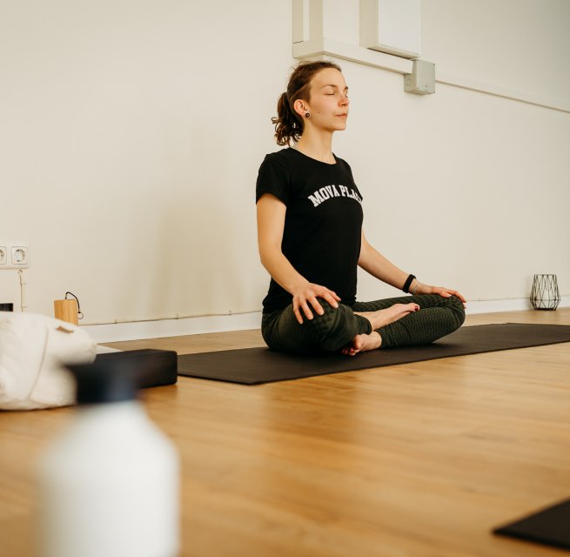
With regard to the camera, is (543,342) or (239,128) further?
(239,128)

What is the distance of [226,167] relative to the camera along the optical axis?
3.84 meters

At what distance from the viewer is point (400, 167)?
188 inches

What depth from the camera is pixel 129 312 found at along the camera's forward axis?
3.48 meters

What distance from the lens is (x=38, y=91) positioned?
124 inches

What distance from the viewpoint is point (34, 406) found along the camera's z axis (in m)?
1.73

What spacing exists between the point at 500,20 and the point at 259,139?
2.38 m

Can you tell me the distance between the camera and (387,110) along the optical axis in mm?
4664

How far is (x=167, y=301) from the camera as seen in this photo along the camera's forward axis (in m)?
3.63

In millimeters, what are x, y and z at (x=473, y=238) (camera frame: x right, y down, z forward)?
(1232, -258, 5277)

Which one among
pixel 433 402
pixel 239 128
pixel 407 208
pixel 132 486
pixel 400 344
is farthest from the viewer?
pixel 407 208

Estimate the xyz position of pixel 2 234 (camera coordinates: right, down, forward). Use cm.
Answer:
(-106, -16, 304)

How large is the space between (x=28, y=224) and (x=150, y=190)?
599 millimetres

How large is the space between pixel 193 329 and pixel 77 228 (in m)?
0.76

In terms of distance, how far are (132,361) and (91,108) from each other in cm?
169

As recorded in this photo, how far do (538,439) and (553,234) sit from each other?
4.85 m

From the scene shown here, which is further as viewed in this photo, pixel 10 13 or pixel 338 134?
pixel 338 134

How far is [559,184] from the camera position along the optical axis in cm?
601

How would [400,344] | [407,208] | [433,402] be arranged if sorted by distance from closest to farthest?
[433,402]
[400,344]
[407,208]

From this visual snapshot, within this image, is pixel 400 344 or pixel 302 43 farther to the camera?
pixel 302 43

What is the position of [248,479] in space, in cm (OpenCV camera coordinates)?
(-5, 29, 115)

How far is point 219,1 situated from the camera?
12.5 feet

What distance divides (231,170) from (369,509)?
2.98 meters
